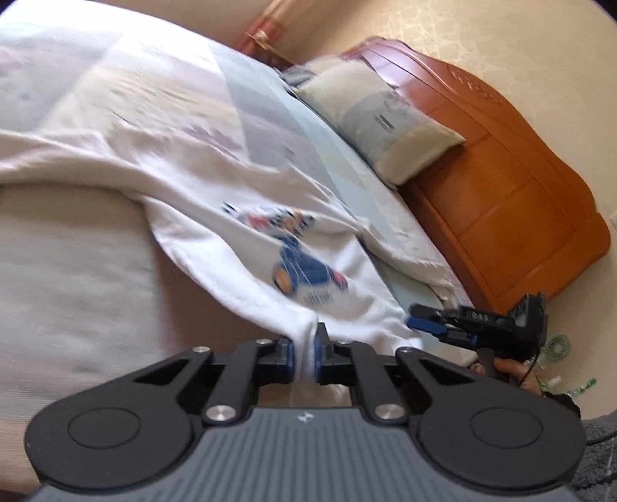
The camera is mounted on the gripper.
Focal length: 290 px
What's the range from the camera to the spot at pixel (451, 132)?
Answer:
Seen from the camera, the spot at pixel (451, 132) lies at a depth of 91.1 cm.
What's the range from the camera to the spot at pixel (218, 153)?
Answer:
Seen from the camera, the spot at pixel (218, 153) lies at a depth of 37.6 cm.
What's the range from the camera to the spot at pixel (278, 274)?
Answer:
Seen from the camera, the spot at pixel (278, 274) lies at a depth of 28.5 cm.
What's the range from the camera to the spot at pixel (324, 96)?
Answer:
Seen from the camera, the spot at pixel (324, 96) lies at a depth of 105.1 cm.
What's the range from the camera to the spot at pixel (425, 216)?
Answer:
Seen from the camera, the spot at pixel (425, 216) lies at a depth of 98.7 cm.
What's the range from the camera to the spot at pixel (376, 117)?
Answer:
Seen from the camera, the spot at pixel (376, 117) lies at a depth of 95.4 cm.
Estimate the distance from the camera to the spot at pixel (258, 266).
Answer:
From where the picture was taken, the spot at pixel (258, 266) is about 28.0 cm away.
